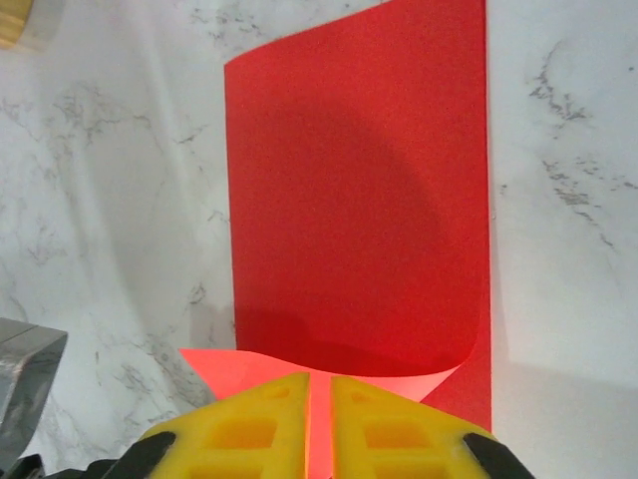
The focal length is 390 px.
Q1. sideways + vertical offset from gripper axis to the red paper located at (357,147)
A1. right 0.011m, up 0.047m

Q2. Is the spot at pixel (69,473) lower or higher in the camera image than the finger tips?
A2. lower

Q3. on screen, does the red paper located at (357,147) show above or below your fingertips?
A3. above

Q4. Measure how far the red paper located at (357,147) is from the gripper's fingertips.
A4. 0.074m

